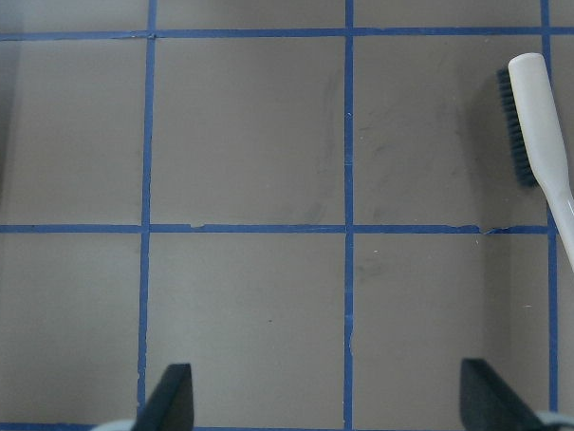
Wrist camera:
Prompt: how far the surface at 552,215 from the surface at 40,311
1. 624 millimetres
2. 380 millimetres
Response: 1.

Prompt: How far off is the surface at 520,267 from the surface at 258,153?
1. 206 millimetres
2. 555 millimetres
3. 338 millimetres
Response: 3.

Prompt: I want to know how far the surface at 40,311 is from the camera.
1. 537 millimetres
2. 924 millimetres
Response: 1.

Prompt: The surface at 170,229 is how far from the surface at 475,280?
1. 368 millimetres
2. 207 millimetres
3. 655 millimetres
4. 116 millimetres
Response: 1.

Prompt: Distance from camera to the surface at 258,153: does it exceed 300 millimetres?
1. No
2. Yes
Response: 2.

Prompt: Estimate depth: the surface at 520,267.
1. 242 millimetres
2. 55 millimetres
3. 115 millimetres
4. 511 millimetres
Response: 4.

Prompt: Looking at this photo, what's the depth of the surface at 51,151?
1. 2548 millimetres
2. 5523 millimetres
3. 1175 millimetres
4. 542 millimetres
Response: 4.

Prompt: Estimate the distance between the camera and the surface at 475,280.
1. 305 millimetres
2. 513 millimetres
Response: 2.

